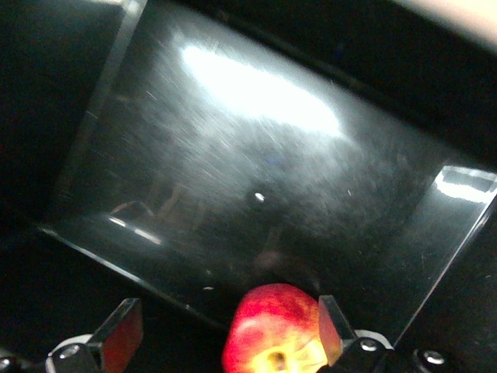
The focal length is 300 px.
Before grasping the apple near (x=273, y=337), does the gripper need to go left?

no

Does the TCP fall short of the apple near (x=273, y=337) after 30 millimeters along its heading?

no

